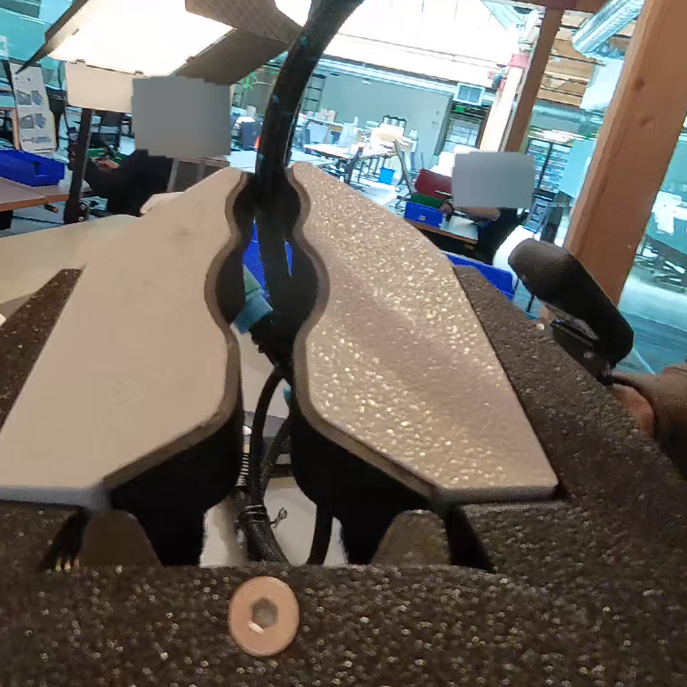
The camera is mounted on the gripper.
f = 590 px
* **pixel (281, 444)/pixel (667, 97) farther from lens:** pixel (667, 97)
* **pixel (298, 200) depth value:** 0.110 meters
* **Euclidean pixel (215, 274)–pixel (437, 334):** 0.035 meters
